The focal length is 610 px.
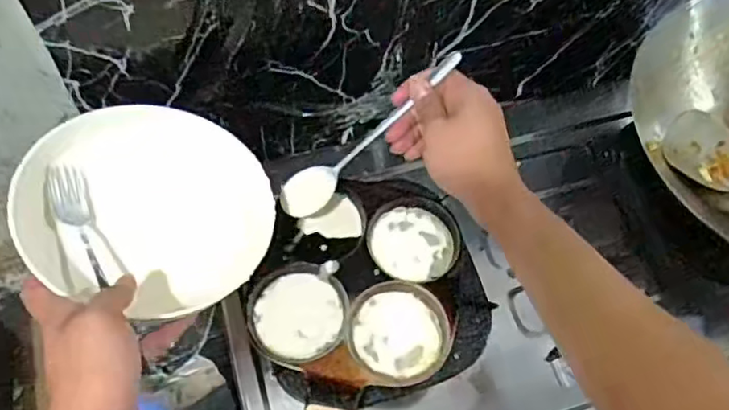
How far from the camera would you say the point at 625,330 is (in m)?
0.37

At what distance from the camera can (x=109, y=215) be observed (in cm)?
49.6

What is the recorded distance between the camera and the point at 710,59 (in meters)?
0.67

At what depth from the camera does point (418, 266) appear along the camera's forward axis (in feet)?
1.90

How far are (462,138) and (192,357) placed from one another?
0.41 meters

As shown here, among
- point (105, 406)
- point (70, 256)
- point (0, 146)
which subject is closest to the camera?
point (105, 406)

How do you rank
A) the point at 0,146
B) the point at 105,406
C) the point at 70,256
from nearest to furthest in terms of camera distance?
the point at 105,406 < the point at 70,256 < the point at 0,146

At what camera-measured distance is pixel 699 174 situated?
2.084ft

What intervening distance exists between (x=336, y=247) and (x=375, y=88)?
17.8 centimetres

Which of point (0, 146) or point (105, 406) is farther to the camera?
point (0, 146)

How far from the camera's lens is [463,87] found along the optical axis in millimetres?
490

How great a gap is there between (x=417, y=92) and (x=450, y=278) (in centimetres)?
17.8

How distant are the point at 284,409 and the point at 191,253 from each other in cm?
16.4

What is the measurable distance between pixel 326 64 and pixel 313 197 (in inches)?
5.37

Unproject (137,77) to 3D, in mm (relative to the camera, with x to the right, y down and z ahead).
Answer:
(-194, -109, 524)

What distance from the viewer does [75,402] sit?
1.133 feet

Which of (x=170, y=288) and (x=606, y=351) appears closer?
(x=606, y=351)

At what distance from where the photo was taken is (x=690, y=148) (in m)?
0.66

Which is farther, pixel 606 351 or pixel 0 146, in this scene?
pixel 0 146

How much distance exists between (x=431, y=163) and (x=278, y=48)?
19.6 cm

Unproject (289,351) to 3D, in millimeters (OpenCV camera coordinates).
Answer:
(-66, 130, 540)

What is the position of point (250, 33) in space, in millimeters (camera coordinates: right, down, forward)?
(-98, -148, 527)

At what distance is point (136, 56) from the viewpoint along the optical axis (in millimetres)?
506
